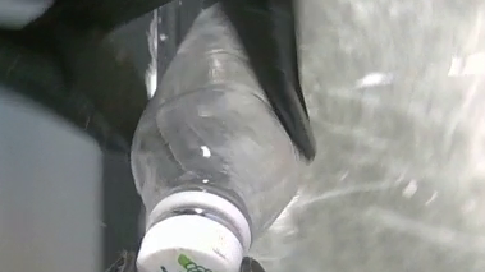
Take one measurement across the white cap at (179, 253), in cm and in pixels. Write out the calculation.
Physical size ≈ 2.7 cm
Edge pixels: (141, 245), (241, 266)
Apparent size = √((241 - 141)² + (266 - 245)²) = 102 px
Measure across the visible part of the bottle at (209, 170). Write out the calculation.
Physical size ≈ 5.7 cm
Edge pixels: (136, 130), (280, 210)
Apparent size = √((280 - 136)² + (210 - 130)²) = 165 px
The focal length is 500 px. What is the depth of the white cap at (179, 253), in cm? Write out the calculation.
Depth = focal length · physical size / apparent size = 500 · 2.7 / 102 = 13.2 cm
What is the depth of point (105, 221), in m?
0.435
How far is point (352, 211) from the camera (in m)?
0.362
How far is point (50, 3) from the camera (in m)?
0.159
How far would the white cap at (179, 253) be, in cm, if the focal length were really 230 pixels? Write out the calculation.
Depth = focal length · physical size / apparent size = 230 · 2.7 / 102 = 6.1 cm
